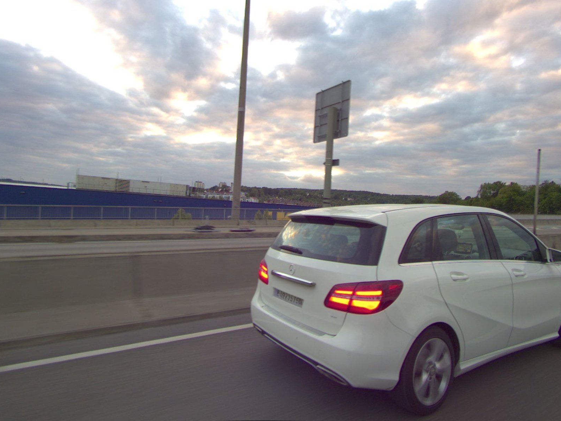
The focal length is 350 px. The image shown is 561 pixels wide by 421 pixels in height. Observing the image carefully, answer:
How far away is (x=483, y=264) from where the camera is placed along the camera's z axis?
11.0ft

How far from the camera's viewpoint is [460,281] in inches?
113

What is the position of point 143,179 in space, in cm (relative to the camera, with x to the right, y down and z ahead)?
(-2610, -569, 6462)

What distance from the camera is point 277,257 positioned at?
2.06m

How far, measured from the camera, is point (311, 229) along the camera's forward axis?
227 cm

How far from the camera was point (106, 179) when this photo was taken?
6146 centimetres

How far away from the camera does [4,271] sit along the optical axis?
4.02m

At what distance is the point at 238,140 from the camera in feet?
105

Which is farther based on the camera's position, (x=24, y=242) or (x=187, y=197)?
(x=187, y=197)

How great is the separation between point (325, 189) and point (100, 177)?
54.4 meters

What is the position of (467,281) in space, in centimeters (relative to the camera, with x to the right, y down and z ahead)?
(153, 56, 291)

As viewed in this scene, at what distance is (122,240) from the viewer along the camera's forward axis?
12.7 meters

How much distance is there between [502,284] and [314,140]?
63.1 ft

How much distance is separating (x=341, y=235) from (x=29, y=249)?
10505 mm

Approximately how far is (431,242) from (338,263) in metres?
1.07

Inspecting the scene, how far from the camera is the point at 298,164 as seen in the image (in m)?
2.24

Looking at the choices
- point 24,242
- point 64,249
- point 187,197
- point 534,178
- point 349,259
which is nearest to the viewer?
point 349,259

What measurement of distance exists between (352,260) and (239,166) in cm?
3036

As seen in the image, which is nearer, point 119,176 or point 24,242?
point 24,242

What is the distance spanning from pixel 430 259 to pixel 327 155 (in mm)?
17224

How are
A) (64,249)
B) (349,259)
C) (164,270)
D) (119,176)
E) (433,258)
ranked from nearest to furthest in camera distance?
(349,259)
(433,258)
(164,270)
(64,249)
(119,176)

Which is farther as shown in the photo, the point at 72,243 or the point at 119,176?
the point at 119,176

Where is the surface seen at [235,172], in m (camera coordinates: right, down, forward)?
(-4.27, -3.44, 32.24)
